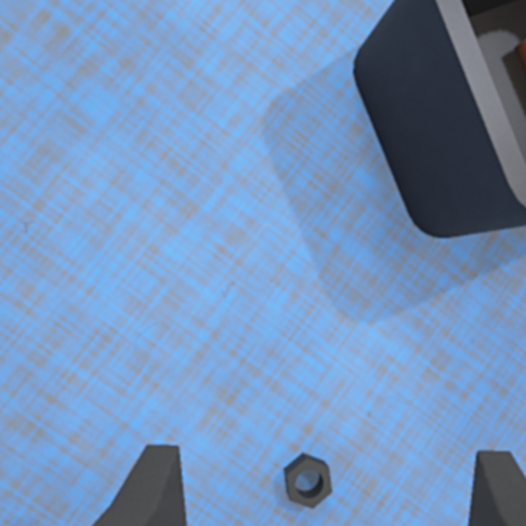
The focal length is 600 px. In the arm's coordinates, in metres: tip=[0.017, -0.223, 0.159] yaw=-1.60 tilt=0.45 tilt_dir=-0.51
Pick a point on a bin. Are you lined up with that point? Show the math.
Bin: at (464, 119)
Where the gripper would land: (273, 404)
Gap right in the image ≈ 0.045 m
Gap up in the image ≈ 0.093 m
Image right, in the arm's axes = (cos(yaw), sin(yaw)) = (cos(-1.60), sin(-1.60)) = (-0.029, -1.000)
Image up, in the arm's axes = (-sin(yaw), cos(yaw)) = (1.000, -0.029)
Move = gap right · image right + gap up · image up = 0.045 · (-0.029, -1.000) + 0.093 · (1.000, -0.029) = (0.092, -0.048) m
Target = tip + move = (0.017, -0.223) + (0.092, -0.048) = (0.109, -0.271) m
Distance to move = √(0.092² + (-0.048)²) = 0.104 m
Lined up (within 0.02 m)? 0.104 ≥ 0.02, so no
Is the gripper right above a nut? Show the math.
Nut: at (315, 492)
Where the gripper would land: (273, 404)
Gap right in the image ≈ 0.016 m
Gap up in the image ≈ -0.032 m
Image right, in the arm's axes = (cos(yaw), sin(yaw)) = (cos(-1.60), sin(-1.60)) = (-0.029, -1.000)
Image up, in the arm's axes = (-sin(yaw), cos(yaw)) = (1.000, -0.029)
Move = gap right · image right + gap up · image up = 0.016 · (-0.029, -1.000) + (-0.032) · (1.000, -0.029) = (-0.032, -0.015) m
Target = tip + move = (0.017, -0.223) + (-0.032, -0.015) = (-0.015, -0.238) m
Distance to move = √((-0.032)² + (-0.015)²) = 0.035 m
Lined up (within 0.02 m)? 0.035 ≥ 0.02, so no
